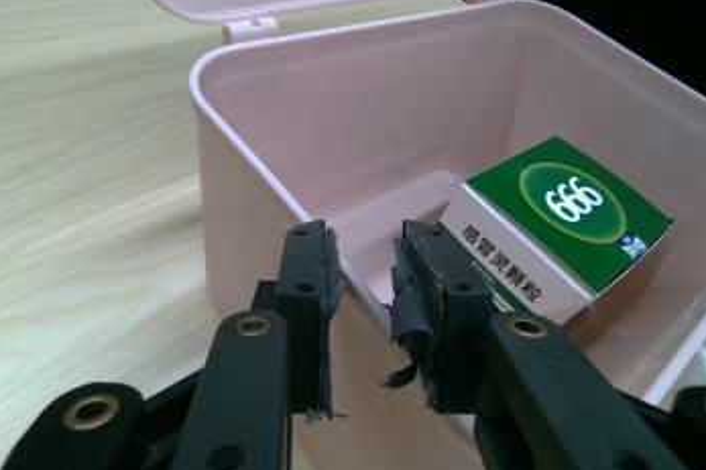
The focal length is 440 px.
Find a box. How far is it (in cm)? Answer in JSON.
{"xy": [554, 224], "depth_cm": 20.3}
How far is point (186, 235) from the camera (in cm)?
25.8
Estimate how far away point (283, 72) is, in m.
0.17
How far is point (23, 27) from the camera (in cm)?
34.7
